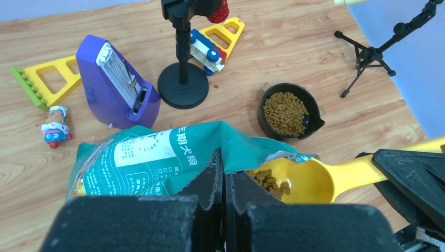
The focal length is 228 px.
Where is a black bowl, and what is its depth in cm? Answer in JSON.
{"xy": [314, 113], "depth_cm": 48.4}
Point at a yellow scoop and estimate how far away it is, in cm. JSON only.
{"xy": [307, 180], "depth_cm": 20.6}
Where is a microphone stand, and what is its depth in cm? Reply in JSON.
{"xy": [182, 89], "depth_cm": 48.0}
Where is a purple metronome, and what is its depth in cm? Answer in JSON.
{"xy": [119, 84], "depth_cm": 33.5}
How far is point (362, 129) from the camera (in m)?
0.544
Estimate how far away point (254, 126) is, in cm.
49.9
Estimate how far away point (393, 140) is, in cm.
54.9
